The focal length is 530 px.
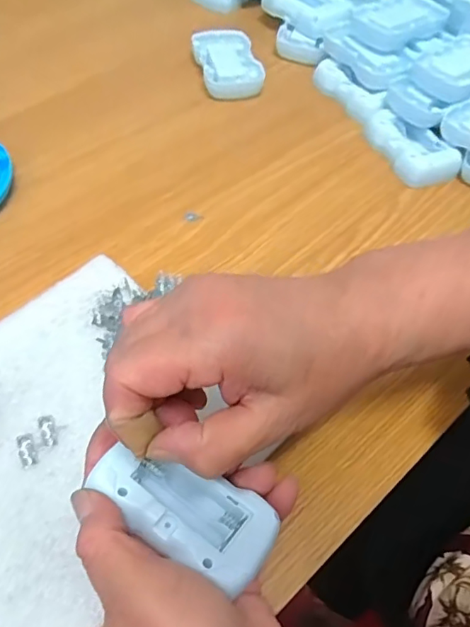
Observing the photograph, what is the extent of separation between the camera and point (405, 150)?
493 mm

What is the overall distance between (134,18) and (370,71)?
0.910 feet

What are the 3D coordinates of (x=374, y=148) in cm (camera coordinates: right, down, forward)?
(12.1, -13.6, 51.4)

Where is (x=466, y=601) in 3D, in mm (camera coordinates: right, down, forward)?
(144, 178, 302)

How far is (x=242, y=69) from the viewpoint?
1.852 ft

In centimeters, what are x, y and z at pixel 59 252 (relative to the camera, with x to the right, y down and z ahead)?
(-13.1, -4.0, 41.4)

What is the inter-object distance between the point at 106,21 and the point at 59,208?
321mm

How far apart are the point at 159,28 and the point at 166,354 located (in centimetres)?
53.6

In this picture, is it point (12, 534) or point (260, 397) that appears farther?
point (12, 534)

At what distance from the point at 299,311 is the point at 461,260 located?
0.093m

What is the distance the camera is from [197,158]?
49.3 cm

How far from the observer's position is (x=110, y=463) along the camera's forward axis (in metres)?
0.227

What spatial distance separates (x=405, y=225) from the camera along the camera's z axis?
1.484 ft

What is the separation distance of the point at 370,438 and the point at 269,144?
0.303m

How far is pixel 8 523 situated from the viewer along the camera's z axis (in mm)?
259

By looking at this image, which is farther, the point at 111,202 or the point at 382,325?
the point at 111,202

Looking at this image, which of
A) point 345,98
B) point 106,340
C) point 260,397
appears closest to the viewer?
point 260,397

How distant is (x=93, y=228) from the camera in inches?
17.17

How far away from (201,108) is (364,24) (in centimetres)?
16.7

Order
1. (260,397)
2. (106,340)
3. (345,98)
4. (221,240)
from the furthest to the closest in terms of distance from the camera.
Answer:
(345,98)
(221,240)
(106,340)
(260,397)

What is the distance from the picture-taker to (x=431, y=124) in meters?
0.510

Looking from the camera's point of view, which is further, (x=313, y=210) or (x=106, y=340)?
(x=313, y=210)

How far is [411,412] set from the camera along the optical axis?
0.333 metres
